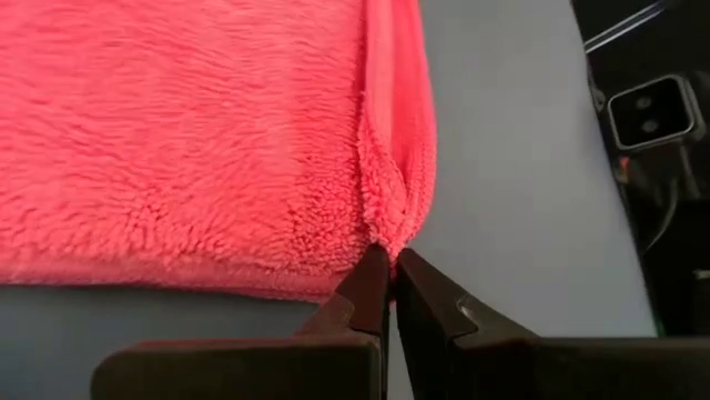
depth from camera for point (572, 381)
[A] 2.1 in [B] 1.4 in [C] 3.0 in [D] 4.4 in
B
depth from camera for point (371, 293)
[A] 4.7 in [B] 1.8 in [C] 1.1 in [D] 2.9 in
D
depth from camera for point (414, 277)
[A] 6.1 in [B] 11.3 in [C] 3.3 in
C
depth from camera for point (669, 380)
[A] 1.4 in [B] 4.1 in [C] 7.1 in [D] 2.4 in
A
